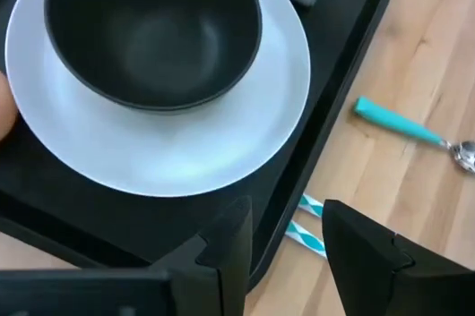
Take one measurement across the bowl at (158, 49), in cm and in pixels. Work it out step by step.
True span ≈ 13.6 cm
Edges: (56, 52), (256, 52)
Apparent span = 256 - 56 = 200 px
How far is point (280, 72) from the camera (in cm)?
30.0
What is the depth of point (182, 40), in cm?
27.8
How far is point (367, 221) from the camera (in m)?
0.084
